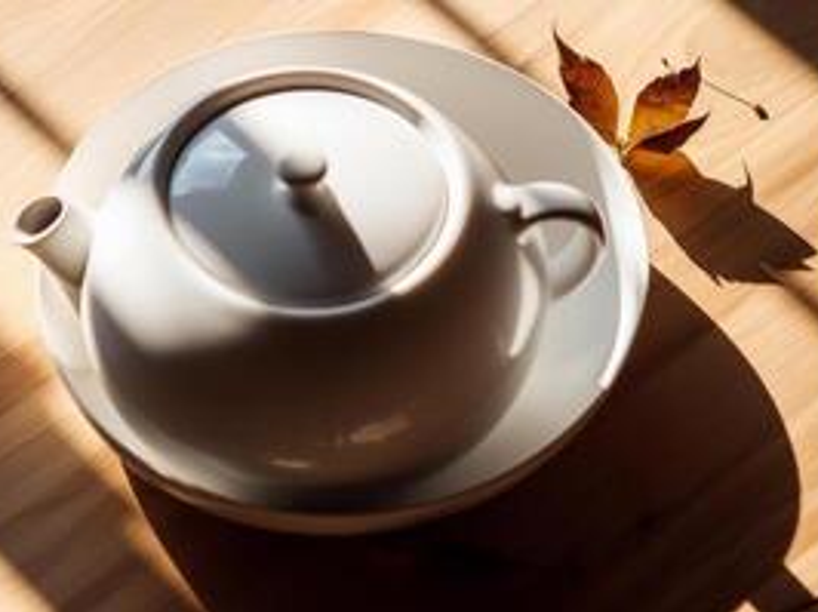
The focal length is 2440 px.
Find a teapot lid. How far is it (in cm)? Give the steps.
Location: (305, 186)
Opposite edges: (161, 182), (462, 182)
Span in the image = 462 - 161 = 301 px
Actual span ~ 10.3 cm
Distance from the camera = focal length * actual span / span in the image = 2440 * 10.3 / 301 = 83.5 cm
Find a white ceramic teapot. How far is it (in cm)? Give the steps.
Location: (312, 284)
Opposite edges: (16, 241), (570, 284)
Span in the image = sqrt((570 - 16)**2 + (284 - 241)**2) = 556 px
Actual span ~ 19.2 cm
Distance from the camera = focal length * actual span / span in the image = 2440 * 19.2 / 556 = 84.3 cm
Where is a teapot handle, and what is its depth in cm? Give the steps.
Location: (561, 210)
Opposite edges: (530, 182), (588, 275)
Span in the image = sqrt((588 - 530)**2 + (275 - 182)**2) = 110 px
Actual span ~ 3.8 cm
Distance from the camera = focal length * actual span / span in the image = 2440 * 3.8 / 110 = 84.3 cm
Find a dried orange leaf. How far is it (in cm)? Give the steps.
Location: (588, 90)
Opposite edges: (555, 32), (616, 146)
Span in the image = sqrt((616 - 555)**2 + (146 - 32)**2) = 129 px
Actual span ~ 5.5 cm
Distance from the camera = focal length * actual span / span in the image = 2440 * 5.5 / 129 = 104.0 cm
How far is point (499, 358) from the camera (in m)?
0.866
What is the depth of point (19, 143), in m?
1.049
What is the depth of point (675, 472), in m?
0.974
